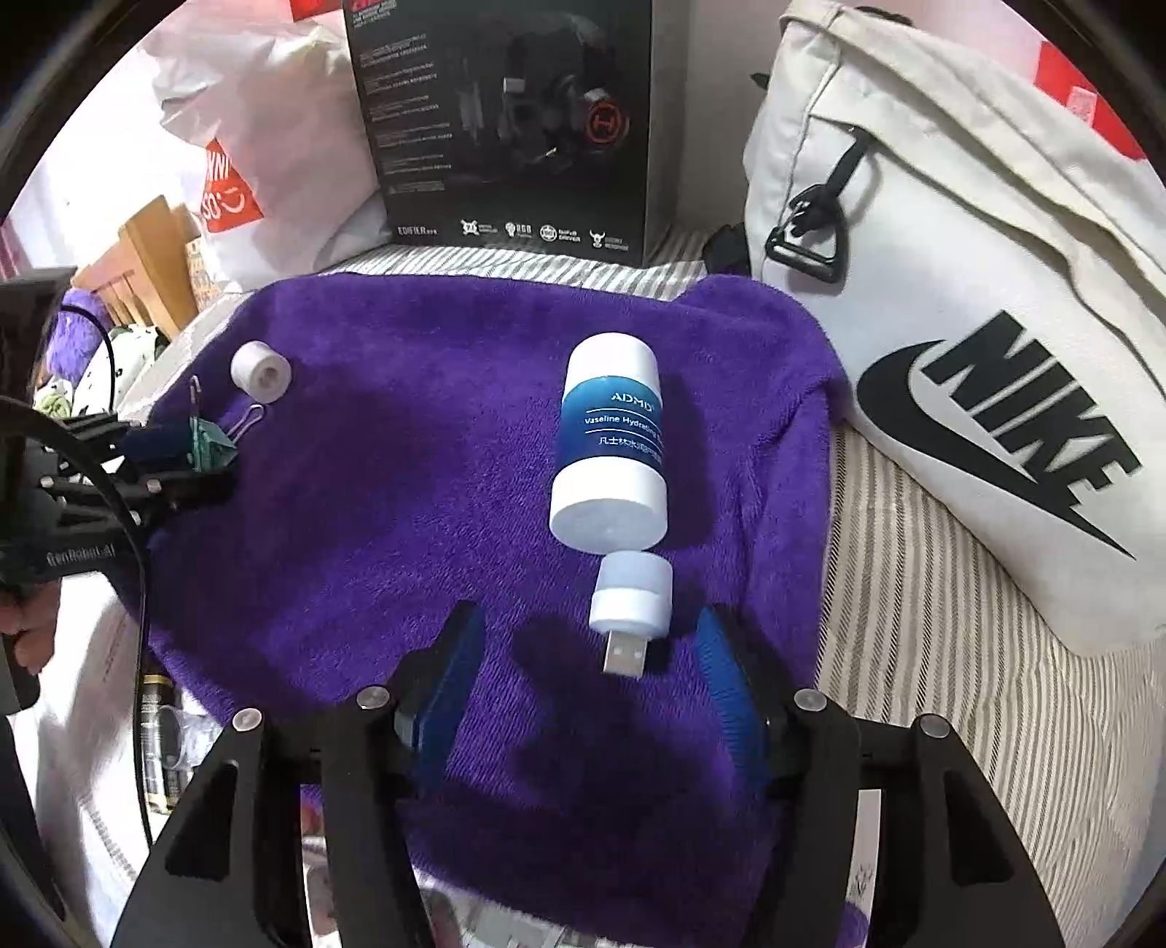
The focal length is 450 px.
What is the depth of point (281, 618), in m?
0.136
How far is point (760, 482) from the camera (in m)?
0.155
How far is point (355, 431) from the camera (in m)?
0.185
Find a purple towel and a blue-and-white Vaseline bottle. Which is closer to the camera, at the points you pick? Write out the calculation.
Purple towel: at (394, 485), depth ≈ 16.8 cm
Blue-and-white Vaseline bottle: at (609, 495), depth ≈ 12.1 cm
Depths: 12.1 < 16.8
Closer: blue-and-white Vaseline bottle
